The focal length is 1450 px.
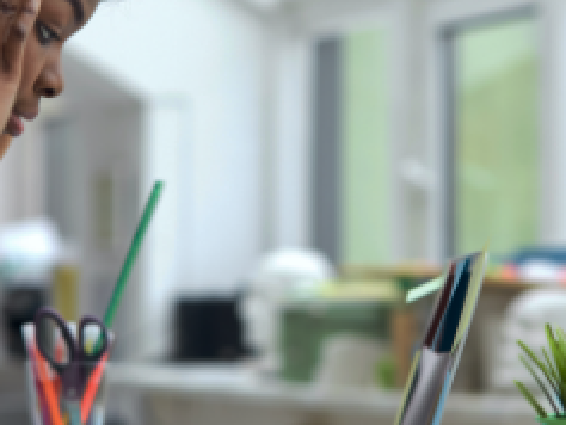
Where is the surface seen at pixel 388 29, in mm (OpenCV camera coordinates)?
(296, -514, 4062)

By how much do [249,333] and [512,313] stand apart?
144 centimetres

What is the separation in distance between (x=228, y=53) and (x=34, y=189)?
1.56 metres

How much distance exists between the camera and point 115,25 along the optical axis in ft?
13.5

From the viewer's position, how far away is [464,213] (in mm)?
3755

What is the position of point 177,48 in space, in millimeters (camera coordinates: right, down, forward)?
(-316, -493, 4356)

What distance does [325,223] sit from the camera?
4.35m

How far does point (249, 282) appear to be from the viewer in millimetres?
3846

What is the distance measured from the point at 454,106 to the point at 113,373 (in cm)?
122

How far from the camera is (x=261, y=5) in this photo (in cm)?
444

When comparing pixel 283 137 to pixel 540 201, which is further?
pixel 283 137

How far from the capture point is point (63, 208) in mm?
5489

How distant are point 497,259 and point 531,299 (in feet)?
2.54

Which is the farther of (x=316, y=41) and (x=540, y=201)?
(x=316, y=41)

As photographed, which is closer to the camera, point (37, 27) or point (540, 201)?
point (37, 27)

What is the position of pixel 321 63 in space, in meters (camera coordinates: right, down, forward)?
(0.12, -0.45, 4.40)

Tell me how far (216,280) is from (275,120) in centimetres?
53

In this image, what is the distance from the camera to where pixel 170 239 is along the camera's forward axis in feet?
14.4

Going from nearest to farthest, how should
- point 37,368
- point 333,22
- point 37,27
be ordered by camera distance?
1. point 37,27
2. point 37,368
3. point 333,22

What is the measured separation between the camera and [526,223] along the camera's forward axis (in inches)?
138

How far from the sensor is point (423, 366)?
1.06m

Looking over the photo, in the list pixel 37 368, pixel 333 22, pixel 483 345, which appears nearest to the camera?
pixel 37 368

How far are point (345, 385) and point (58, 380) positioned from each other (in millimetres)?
1938
